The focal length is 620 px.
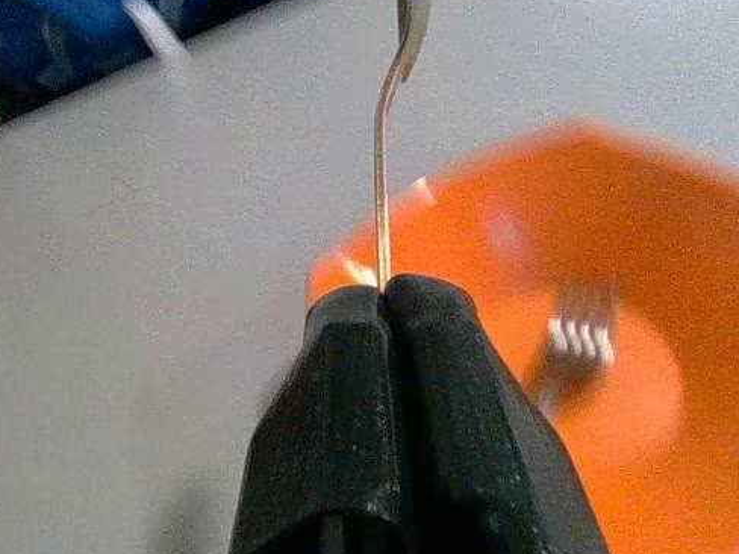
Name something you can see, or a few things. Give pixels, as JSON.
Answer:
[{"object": "spoon", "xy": [403, 34]}]

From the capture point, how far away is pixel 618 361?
0.253m

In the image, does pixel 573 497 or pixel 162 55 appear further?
pixel 162 55

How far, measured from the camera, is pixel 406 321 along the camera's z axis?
7.8cm

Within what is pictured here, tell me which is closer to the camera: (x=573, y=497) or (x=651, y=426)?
(x=573, y=497)

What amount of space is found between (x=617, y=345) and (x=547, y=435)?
0.681 feet

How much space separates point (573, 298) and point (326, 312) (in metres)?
0.209

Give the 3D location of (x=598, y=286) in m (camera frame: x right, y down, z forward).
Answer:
(0.098, 0.004, 0.271)

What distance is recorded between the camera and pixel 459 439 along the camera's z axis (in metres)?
0.062

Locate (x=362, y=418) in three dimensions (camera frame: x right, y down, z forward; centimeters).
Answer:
(-0.1, 1.4, 6.4)

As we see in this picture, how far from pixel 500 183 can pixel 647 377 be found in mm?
99

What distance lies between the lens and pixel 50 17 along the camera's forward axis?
544mm

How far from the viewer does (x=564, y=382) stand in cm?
25.2

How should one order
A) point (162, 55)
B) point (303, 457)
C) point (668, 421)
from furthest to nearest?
point (162, 55)
point (668, 421)
point (303, 457)

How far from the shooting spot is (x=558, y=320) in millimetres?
270

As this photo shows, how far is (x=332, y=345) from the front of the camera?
7.4cm

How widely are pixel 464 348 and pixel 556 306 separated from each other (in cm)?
21.4

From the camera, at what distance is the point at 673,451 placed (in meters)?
0.220
